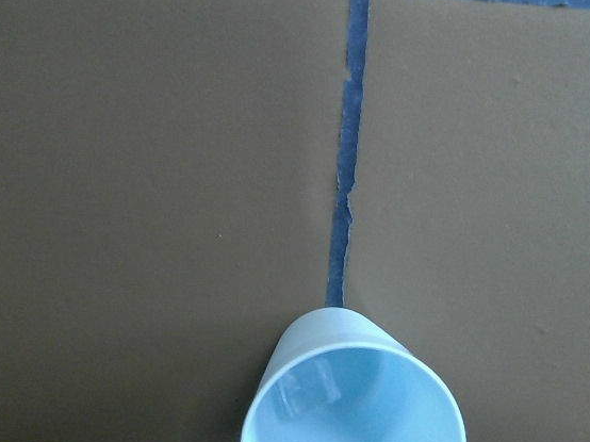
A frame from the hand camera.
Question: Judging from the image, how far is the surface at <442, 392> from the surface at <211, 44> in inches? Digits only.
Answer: 7.1

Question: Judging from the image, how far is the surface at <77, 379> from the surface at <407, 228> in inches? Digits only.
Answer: 7.1

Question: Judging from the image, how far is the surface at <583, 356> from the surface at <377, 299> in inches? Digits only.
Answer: 4.4

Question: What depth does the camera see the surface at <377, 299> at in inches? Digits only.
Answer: 9.7

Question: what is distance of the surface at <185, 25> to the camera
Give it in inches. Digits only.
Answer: 9.1

